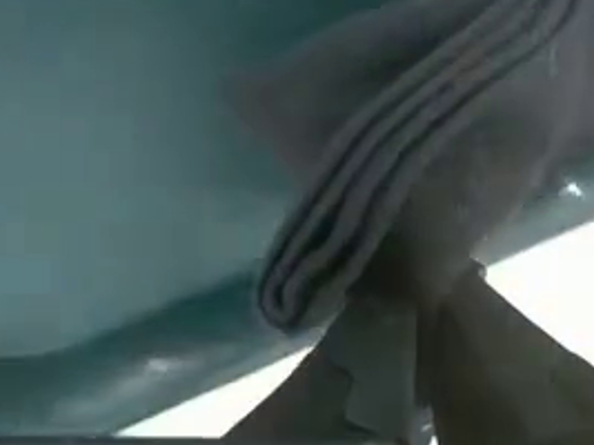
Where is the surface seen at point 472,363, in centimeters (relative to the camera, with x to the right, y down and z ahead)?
(1.8, 1.5, 7.5)

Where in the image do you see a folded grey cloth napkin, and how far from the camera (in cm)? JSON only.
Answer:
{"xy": [410, 161], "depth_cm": 10.8}

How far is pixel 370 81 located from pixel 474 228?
0.092 ft

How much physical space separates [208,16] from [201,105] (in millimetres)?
23

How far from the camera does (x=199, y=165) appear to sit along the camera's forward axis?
19.1 cm

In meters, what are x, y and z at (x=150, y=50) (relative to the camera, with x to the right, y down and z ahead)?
(-0.035, -0.042, 0.175)

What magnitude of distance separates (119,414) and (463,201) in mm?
130

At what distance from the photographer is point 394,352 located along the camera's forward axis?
7.5cm

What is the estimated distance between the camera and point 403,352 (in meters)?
0.075

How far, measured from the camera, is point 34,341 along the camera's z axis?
0.205 m

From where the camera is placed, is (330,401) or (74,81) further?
(74,81)

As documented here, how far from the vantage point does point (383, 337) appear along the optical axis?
7.9cm

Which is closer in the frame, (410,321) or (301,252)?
(410,321)

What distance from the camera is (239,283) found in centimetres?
20.7

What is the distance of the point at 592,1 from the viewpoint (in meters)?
0.189

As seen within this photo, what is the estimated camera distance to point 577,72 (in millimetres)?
198

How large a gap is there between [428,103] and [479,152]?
11 millimetres

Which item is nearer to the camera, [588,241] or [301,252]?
[301,252]
